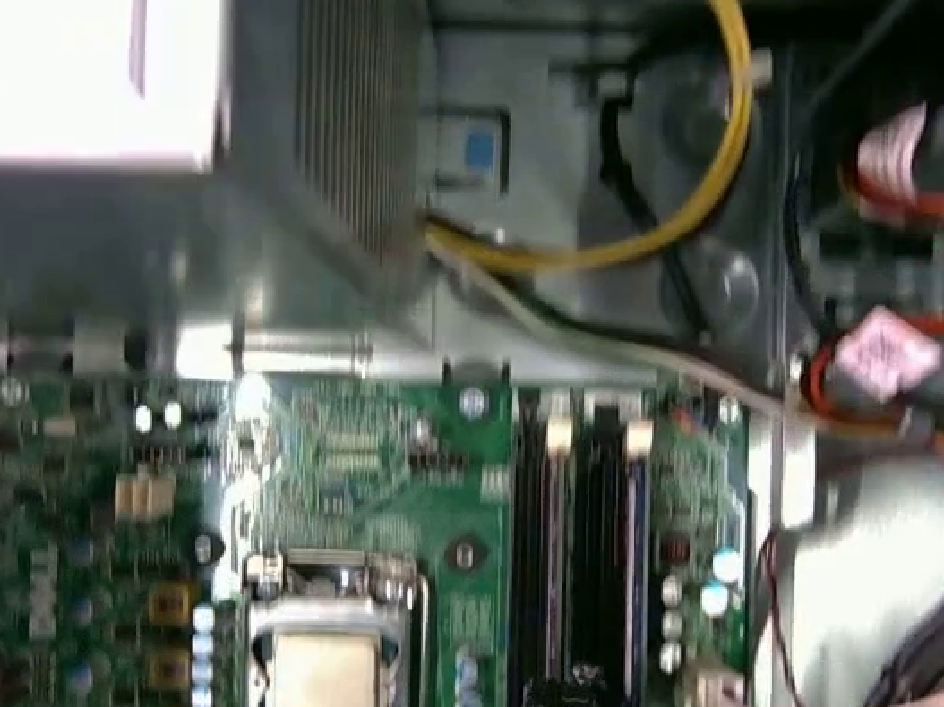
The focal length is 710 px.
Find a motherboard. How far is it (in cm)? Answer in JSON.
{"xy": [230, 596], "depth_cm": 20.1}
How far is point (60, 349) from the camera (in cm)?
21.2
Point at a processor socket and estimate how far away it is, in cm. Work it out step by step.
Pixel: (326, 672)
Edges: (271, 694), (378, 694)
Size in pixels = 378 − 271 = 107 px
True size ≈ 3.0 cm
Distance = focal length × true size ÷ size in pixels = 710 × 3.0 ÷ 107 = 19.9 cm
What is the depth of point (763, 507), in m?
0.213
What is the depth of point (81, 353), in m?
0.212
